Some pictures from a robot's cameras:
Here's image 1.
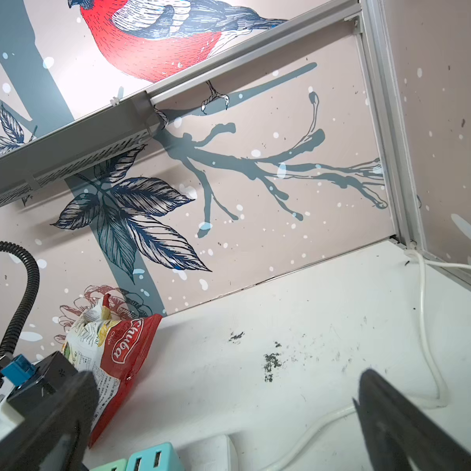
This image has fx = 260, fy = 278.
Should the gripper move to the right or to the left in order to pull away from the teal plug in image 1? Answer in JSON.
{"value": "right"}
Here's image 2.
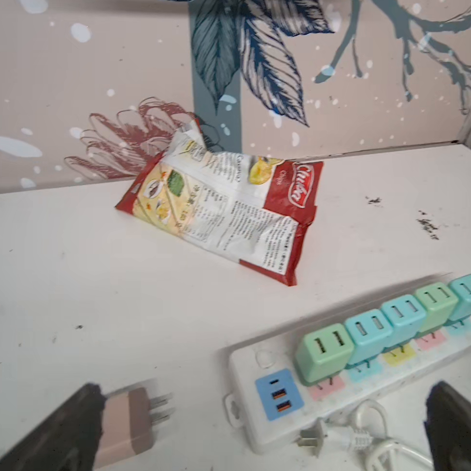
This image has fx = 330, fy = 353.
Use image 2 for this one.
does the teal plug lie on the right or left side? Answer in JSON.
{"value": "right"}
